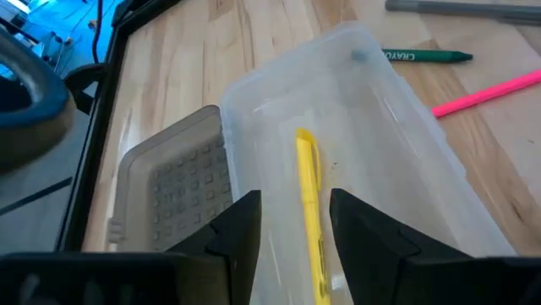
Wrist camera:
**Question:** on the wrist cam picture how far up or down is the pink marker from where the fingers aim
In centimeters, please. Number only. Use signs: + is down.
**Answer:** -4

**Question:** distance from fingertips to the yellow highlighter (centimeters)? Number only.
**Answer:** 11

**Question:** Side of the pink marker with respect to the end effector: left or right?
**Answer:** right

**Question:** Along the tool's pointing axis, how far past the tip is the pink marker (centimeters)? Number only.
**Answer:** 8

